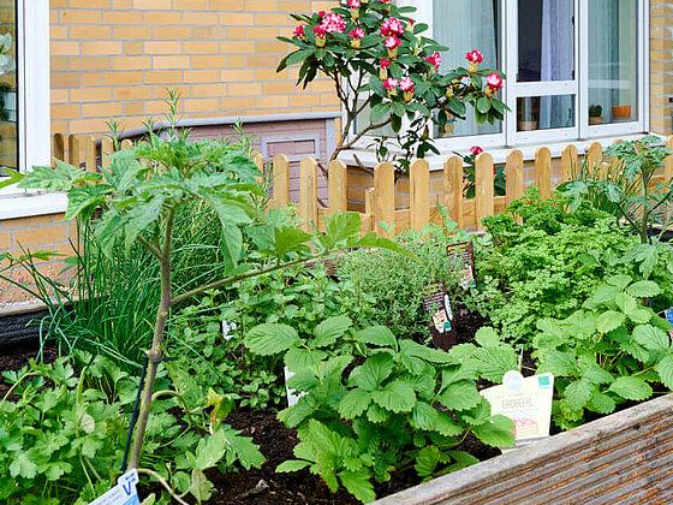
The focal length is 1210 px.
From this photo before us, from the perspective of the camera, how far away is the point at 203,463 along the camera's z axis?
189 cm

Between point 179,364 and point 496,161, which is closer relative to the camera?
point 179,364

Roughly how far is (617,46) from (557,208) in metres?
5.95

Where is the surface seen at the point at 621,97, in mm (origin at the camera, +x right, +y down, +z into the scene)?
(2182, -1180, 9149)

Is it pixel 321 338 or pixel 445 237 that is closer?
pixel 321 338

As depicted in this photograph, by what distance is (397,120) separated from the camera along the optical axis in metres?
5.17

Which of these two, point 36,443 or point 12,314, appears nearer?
point 36,443

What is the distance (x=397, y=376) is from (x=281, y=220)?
0.33 metres

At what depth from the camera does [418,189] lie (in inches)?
190

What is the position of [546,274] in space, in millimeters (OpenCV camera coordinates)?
(511, 54, 2928)

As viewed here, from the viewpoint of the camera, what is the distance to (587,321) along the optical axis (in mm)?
2500

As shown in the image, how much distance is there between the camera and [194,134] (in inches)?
269

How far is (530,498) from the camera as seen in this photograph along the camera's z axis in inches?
72.5

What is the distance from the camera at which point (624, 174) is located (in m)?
3.70

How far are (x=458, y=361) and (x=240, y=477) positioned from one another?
424 millimetres

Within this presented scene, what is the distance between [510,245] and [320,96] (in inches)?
166

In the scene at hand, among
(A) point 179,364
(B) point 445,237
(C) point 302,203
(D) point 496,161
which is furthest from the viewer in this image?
(D) point 496,161

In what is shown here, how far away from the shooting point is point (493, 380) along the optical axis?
2.21m

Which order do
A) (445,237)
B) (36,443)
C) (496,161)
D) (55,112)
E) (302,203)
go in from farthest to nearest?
(496,161), (55,112), (302,203), (445,237), (36,443)

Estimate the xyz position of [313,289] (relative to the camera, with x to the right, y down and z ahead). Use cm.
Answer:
(-5, 8, 280)

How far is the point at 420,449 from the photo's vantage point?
206 centimetres

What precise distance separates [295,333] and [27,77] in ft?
12.3

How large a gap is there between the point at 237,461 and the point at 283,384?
0.52m
